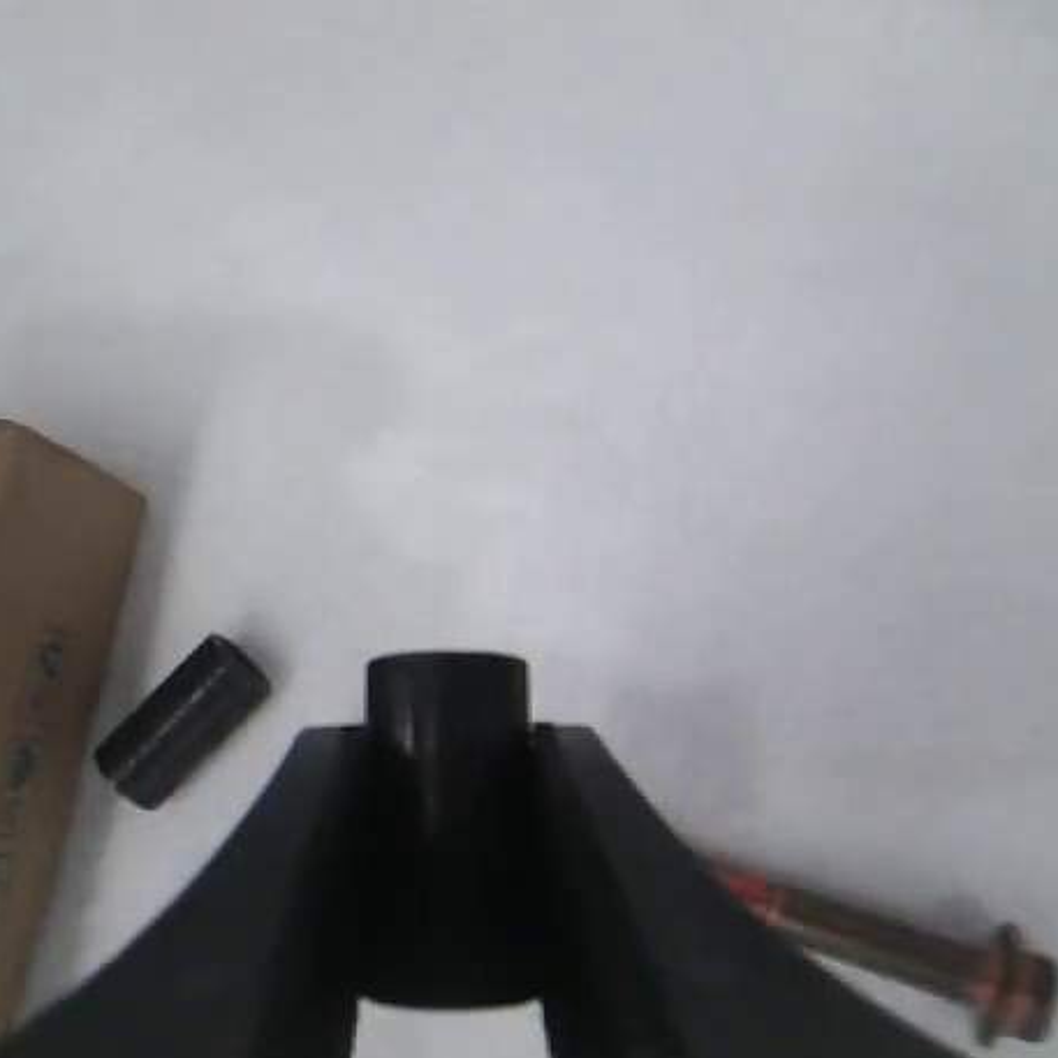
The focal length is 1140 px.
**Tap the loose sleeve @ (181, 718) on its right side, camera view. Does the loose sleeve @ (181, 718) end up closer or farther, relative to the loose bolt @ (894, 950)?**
Farther

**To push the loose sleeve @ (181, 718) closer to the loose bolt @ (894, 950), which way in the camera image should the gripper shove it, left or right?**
Right

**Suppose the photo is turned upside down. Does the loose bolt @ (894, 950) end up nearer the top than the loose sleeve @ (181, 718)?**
Yes

